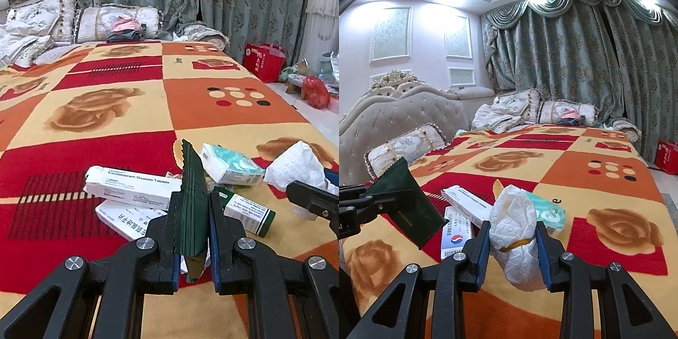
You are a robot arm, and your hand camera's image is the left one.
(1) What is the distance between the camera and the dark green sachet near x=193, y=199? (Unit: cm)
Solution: About 10.3 centimeters.
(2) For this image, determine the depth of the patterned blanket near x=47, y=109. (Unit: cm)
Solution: Estimated at 45.6 centimeters.
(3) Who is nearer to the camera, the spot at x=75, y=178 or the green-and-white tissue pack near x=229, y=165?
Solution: The green-and-white tissue pack near x=229, y=165 is closest.
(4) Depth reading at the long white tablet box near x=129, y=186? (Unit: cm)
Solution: Estimated at 23.1 centimeters.
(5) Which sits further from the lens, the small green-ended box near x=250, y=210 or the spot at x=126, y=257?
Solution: The small green-ended box near x=250, y=210 is the farther one.
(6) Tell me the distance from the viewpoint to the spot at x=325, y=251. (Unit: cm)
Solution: About 20.7 centimeters.
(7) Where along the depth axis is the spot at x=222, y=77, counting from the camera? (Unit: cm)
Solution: 61.2 centimeters or so.
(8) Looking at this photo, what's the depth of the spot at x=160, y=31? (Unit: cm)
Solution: About 142.3 centimeters from the camera.
